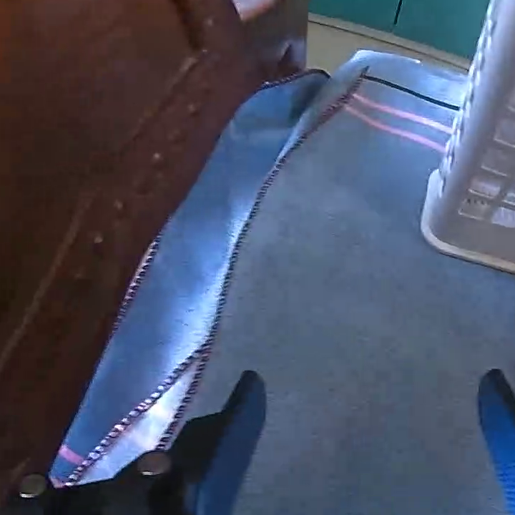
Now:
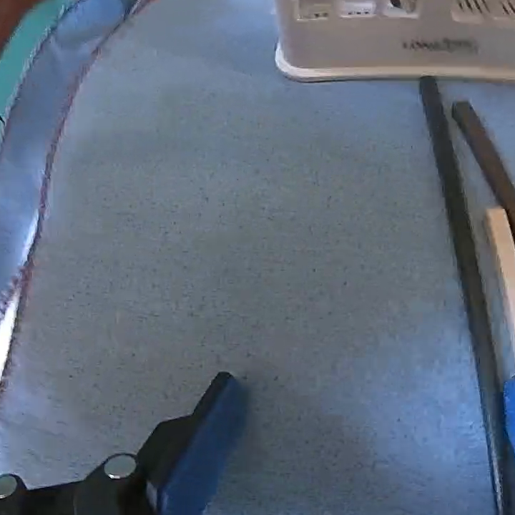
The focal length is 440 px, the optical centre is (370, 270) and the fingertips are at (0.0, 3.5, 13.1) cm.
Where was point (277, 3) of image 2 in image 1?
[447, 193]
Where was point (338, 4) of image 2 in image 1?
[493, 213]
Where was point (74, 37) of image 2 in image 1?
[248, 124]
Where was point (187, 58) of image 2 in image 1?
[352, 194]
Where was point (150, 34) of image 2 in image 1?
[324, 158]
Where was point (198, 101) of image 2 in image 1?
[353, 240]
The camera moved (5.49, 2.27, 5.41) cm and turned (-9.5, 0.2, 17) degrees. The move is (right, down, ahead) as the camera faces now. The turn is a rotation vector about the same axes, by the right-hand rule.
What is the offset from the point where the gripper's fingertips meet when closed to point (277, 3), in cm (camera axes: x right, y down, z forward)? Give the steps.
In image 1: (447, 193)
Lens distortion: too large to triangulate
Depth ≈ 14.0 cm
Right of the camera ≈ -3.5 cm
Down from the camera ≈ -10.0 cm
Offset = (right, down, depth) - fingertips = (-3.5, -10.0, 14.0) - (0.0, 3.5, 13.1) = (-3.5, -13.5, 0.9) cm
Would the fingertips close on that exact spot? no
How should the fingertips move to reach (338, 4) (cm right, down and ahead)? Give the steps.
In image 1: (493, 213)
Lens distortion: too large to triangulate
Depth ≈ 14.2 cm
Right of the camera ≈ -1.2 cm
Down from the camera ≈ -9.9 cm
Offset = (right, down, depth) - fingertips = (-1.2, -9.9, 14.2) - (0.0, 3.5, 13.1) = (-1.2, -13.4, 1.1) cm
Would the fingertips close on that exact spot? no
